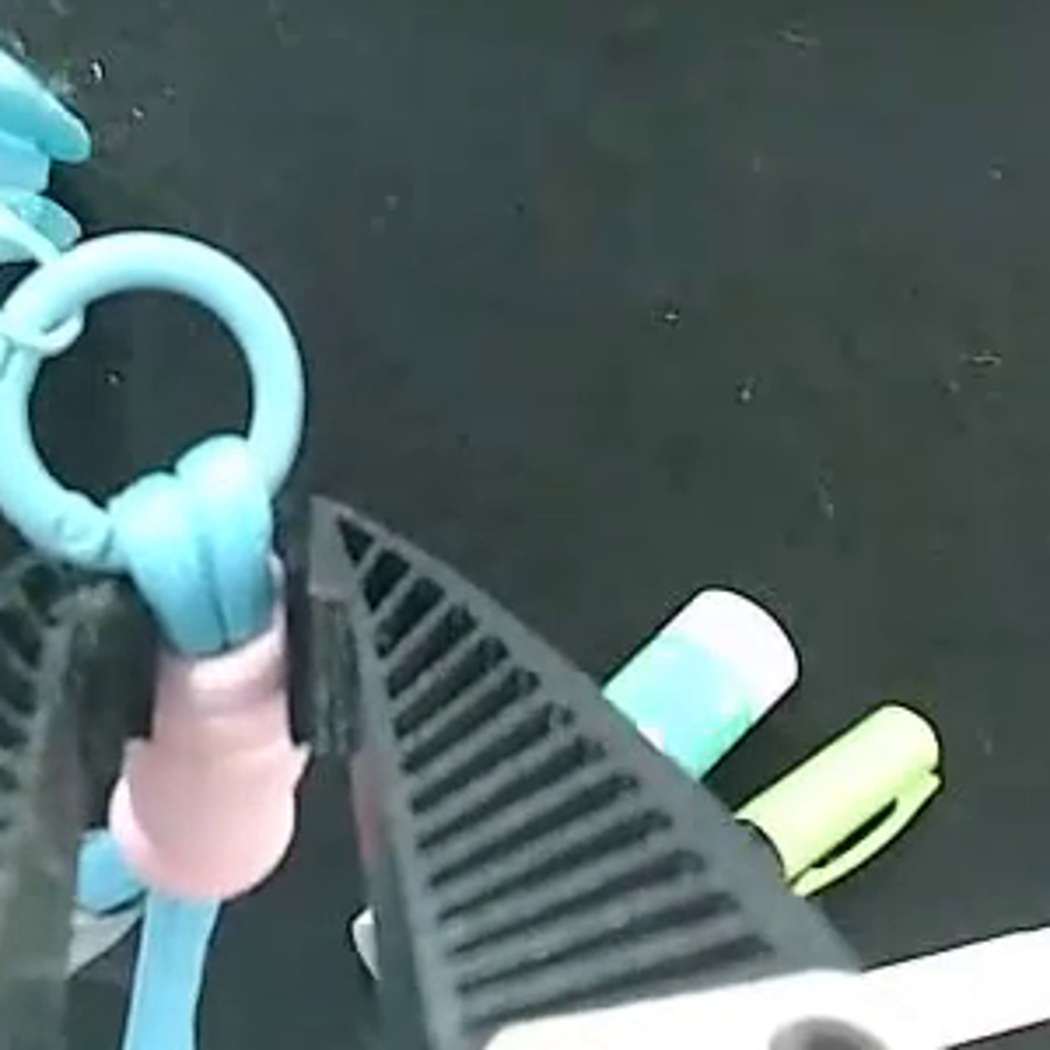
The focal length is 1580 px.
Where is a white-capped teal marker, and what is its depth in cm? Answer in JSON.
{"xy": [698, 670], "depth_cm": 23.7}
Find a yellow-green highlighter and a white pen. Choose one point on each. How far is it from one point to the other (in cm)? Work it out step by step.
Yellow-green highlighter: at (841, 792), depth ≈ 24.0 cm
White pen: at (992, 981), depth ≈ 23.2 cm
Difference in the image plane ≈ 3.2 cm
Depth difference = 24.0 − 23.2 = 0.8 cm
Total distance = √(difference in the image plane² + depth difference²) = √(3.2² + 0.8²) = 3.3 cm
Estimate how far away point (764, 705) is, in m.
0.240
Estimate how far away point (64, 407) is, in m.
0.257
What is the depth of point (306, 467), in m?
0.259
